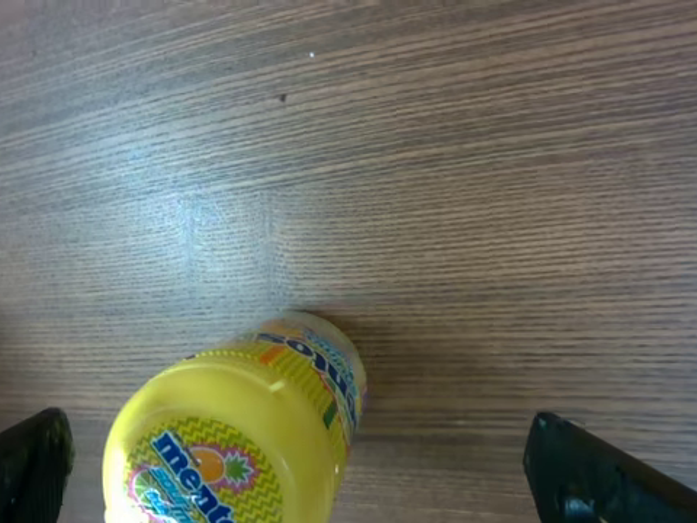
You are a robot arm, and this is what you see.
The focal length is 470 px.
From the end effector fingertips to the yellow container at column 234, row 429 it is 0.6 inches.
